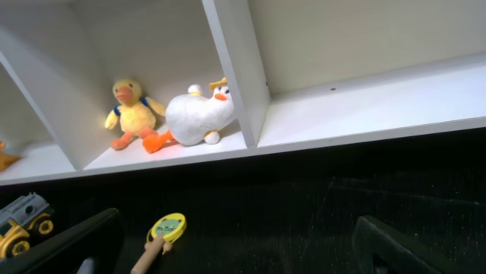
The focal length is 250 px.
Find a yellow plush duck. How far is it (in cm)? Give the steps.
Location: (134, 113)
Opposite edges: (111, 112), (155, 121)
Apparent size = sqrt((155 - 111)^2 + (121 - 112)^2) = 45 px
Actual size ≈ 8.2 cm
Distance = focal length * actual size / apparent size = 250 * 8.2 / 45 = 45.6 cm
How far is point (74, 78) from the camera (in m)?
0.429
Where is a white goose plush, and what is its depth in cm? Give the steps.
Location: (198, 115)
Opposite edges: (181, 95), (193, 144)
Apparent size = sqrt((193 - 181)^2 + (144 - 95)^2) = 50 px
Actual size ≈ 7.4 cm
Distance = focal length * actual size / apparent size = 250 * 7.4 / 50 = 37.0 cm
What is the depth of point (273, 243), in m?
0.293
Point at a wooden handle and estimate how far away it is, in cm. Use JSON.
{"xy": [150, 253], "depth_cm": 30.9}
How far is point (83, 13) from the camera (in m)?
0.448
